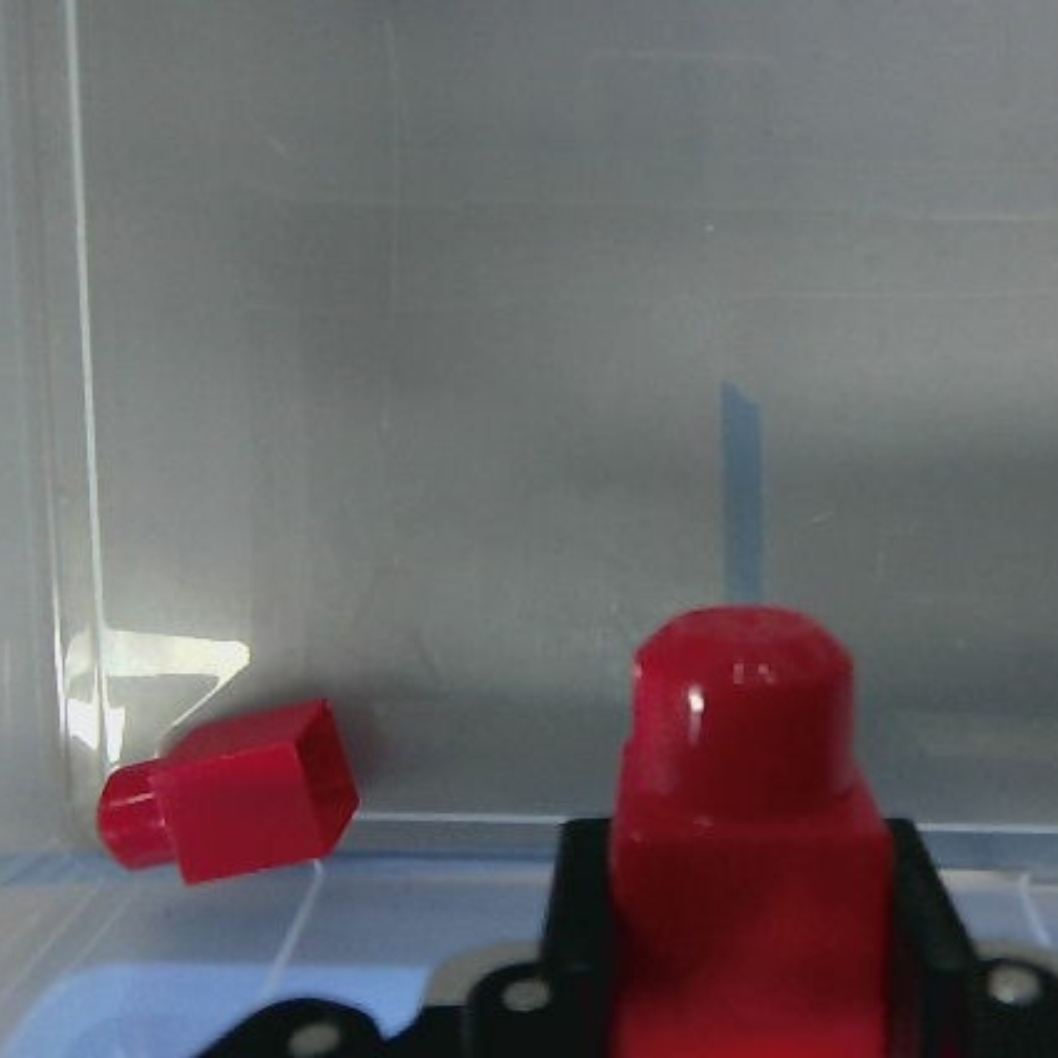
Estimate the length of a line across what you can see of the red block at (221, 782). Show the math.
Real size ≈ 3.7 cm
Opposite edges: (209, 725), (241, 872)
Apparent size = √((241 - 209)² + (872 - 725)²) = 150 px
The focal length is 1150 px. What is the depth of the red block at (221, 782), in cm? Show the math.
Distance = focal length × real size / apparent size = 1150 × 3.7 / 150 = 28.4 cm
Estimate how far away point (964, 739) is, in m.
0.306
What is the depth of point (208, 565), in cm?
30.1
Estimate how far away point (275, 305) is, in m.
0.292
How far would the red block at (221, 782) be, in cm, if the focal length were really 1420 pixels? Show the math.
Distance = focal length × real size / apparent size = 1420 × 3.7 / 150 = 35.0 cm
